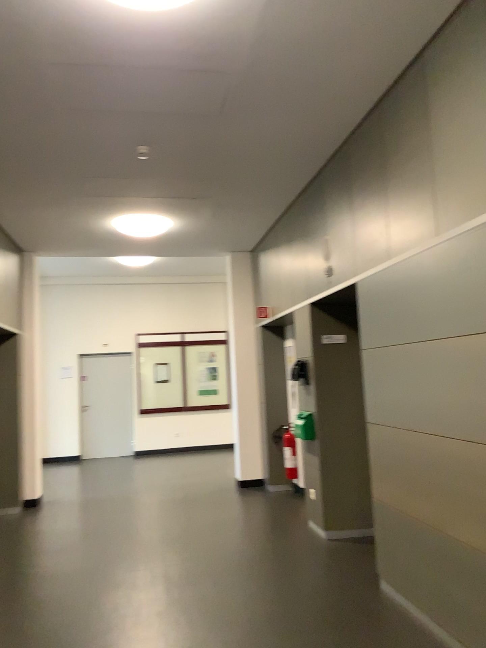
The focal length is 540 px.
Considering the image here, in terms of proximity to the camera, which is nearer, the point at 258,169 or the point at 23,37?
the point at 23,37

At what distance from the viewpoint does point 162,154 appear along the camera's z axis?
3.96 meters

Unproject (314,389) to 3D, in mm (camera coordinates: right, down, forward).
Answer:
(632, 612, 4883)

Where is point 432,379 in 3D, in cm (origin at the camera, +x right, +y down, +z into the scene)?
(98, 30, 281)

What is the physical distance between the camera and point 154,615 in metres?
3.31

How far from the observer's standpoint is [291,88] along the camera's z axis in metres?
3.17

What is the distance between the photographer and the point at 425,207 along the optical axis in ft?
9.34

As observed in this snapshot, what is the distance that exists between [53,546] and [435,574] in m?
3.27

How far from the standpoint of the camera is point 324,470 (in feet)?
15.6

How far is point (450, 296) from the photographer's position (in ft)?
8.63

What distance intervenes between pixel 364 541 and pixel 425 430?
2.00 metres

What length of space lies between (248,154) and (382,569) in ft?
9.95

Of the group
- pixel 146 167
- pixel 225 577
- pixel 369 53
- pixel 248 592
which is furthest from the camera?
pixel 146 167

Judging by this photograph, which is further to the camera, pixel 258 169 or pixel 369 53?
pixel 258 169

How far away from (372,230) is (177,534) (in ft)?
10.4

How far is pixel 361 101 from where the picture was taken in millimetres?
3359

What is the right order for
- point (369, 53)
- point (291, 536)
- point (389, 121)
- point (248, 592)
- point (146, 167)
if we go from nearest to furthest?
point (369, 53) → point (389, 121) → point (248, 592) → point (146, 167) → point (291, 536)

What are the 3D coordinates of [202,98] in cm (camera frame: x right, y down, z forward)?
(-25, -133, 322)

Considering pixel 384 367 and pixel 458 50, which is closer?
pixel 458 50

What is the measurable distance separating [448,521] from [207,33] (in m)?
2.69

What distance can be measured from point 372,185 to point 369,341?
1.03m

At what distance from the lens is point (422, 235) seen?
2885 millimetres

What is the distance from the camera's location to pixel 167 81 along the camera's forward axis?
3010mm
